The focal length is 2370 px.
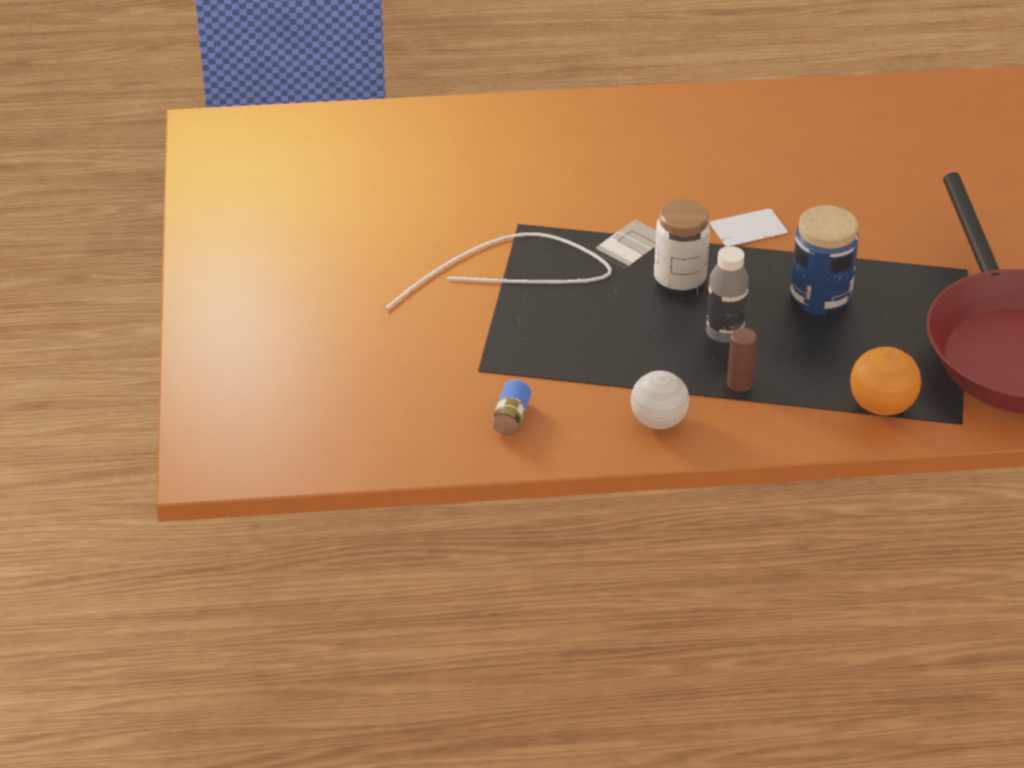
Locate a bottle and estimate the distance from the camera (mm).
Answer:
(727, 295), 2804 mm

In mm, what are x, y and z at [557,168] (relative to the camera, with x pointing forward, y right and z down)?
(3123, 60, -284)

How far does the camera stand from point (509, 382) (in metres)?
2.75

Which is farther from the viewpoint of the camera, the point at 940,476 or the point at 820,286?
the point at 940,476

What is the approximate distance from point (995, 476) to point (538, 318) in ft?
4.36

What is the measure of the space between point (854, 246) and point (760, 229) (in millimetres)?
211

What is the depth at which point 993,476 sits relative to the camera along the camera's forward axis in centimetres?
394.3

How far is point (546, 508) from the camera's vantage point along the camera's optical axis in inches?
152.88

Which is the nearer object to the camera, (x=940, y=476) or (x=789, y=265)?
(x=789, y=265)

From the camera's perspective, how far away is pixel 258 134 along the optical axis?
10.435ft

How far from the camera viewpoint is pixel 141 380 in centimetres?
412.3

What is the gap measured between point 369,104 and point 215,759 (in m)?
0.99

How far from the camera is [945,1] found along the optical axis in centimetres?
505.8

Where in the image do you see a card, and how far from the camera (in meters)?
[748, 227], 3.022 meters

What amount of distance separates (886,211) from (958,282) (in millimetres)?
219

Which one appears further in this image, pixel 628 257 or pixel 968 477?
pixel 968 477

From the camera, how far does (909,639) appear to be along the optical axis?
366.5 centimetres

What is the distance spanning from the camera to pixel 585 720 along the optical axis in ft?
11.61

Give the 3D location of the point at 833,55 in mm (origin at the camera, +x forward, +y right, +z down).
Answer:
(4900, 664, -678)
